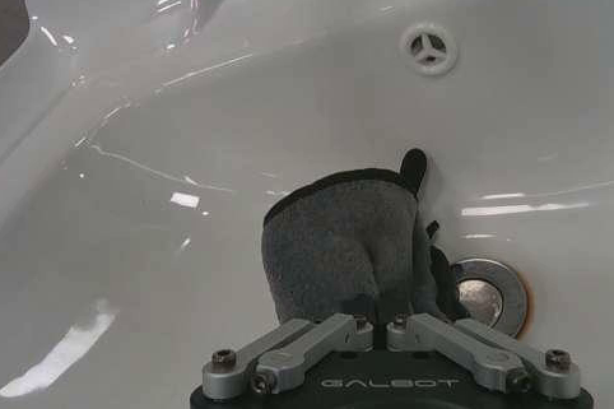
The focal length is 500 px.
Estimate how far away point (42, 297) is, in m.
0.322
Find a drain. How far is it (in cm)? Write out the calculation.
Location: (428, 50)
Edges: (400, 49), (456, 49)
Apparent span = 456 - 400 = 56 px
Physical span ~ 2.9 cm
Depth = focal length * physical span / apparent span = 500 * 2.9 / 56 = 25.9 cm
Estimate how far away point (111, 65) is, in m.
0.409
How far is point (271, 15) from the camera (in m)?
0.322
